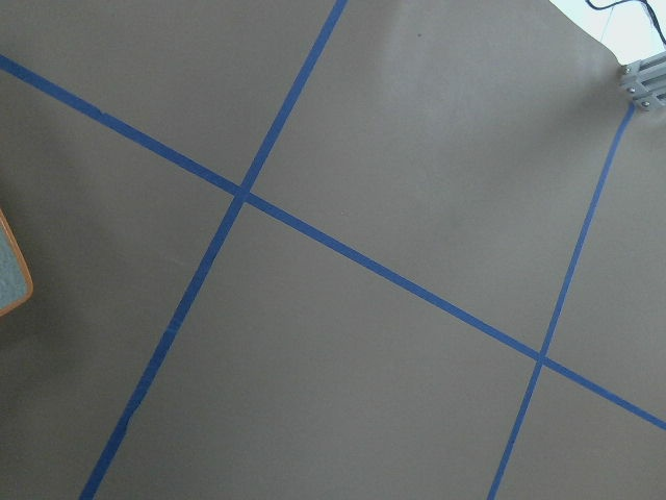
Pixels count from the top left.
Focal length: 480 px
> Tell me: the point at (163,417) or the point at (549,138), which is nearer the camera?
the point at (163,417)
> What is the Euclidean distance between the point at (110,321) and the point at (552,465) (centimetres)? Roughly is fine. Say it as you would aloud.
fifty-two centimetres
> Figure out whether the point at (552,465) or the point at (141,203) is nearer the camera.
the point at (141,203)
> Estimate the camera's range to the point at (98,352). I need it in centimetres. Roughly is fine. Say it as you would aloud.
forty centimetres
